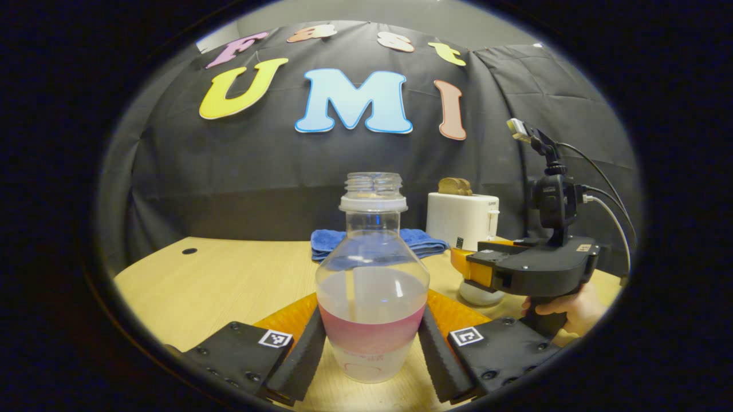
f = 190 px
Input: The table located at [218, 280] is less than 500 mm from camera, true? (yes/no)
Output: yes
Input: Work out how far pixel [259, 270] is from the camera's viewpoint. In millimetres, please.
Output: 353 mm
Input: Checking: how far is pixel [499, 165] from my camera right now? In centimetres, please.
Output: 62.9 cm
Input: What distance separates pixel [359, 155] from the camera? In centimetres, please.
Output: 52.9 cm
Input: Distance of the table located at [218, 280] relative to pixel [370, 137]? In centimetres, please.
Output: 60.5 cm
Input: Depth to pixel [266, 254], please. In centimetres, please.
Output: 44.5 cm
